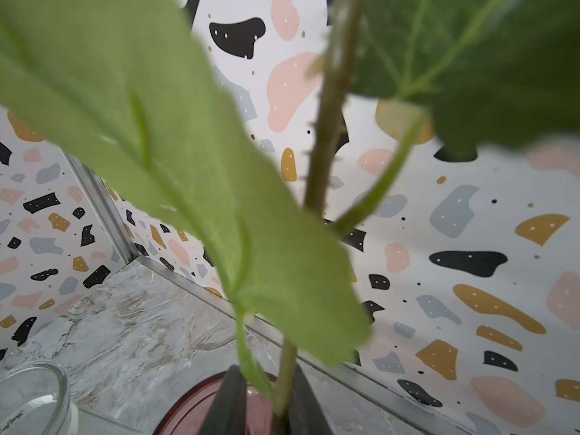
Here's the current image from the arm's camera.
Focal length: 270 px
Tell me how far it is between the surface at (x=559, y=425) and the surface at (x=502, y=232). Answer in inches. 7.9 inches
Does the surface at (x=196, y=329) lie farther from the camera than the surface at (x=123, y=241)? no
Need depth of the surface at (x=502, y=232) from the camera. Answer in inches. 8.5 inches
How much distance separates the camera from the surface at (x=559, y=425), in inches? 10.7 inches
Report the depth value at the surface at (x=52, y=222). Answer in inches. 19.3 inches
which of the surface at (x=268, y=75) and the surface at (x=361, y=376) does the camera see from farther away the surface at (x=361, y=376)
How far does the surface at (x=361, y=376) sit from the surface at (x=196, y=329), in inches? 10.4 inches
